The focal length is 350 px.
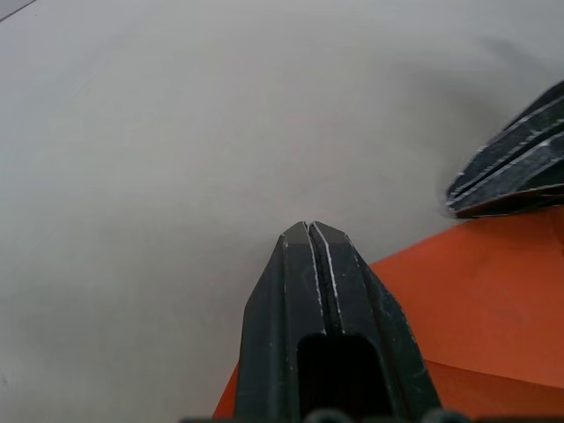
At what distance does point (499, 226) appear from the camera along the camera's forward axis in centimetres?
10.2

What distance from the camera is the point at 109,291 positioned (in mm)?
91

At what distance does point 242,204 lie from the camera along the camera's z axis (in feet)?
0.351

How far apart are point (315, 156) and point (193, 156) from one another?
4.0 centimetres

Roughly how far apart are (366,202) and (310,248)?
4.3 centimetres

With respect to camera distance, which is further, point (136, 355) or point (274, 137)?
point (274, 137)

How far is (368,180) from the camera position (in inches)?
4.45

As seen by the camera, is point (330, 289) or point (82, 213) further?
point (82, 213)

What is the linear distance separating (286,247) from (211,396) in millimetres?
40

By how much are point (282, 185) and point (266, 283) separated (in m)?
0.049

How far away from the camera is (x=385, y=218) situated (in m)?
0.108

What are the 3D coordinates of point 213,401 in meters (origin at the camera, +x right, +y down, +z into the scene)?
(-0.016, 0.044, 0.079)

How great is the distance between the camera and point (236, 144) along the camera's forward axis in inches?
4.62

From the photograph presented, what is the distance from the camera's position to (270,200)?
10.8 centimetres

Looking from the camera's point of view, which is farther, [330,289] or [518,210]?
[518,210]

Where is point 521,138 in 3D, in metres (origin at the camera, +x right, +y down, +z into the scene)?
(0.064, -0.019, 0.092)

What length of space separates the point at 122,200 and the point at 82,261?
2.1 cm

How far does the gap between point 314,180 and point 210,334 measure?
0.056m

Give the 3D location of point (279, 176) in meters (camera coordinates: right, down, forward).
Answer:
(-0.001, -0.011, 0.113)

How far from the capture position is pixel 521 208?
97 millimetres

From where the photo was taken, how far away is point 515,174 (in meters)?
0.090
